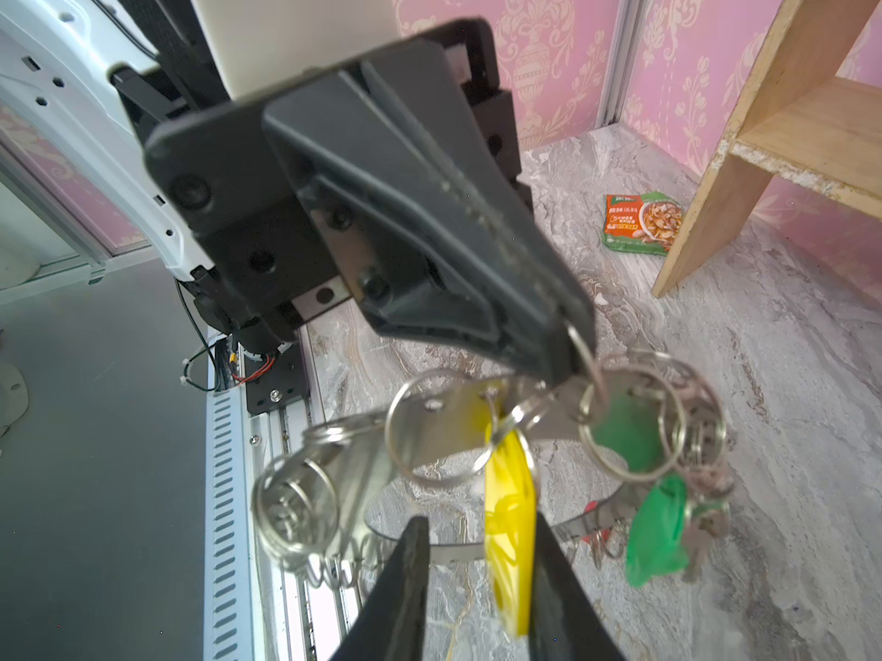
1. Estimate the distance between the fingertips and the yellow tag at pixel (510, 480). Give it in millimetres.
22mm
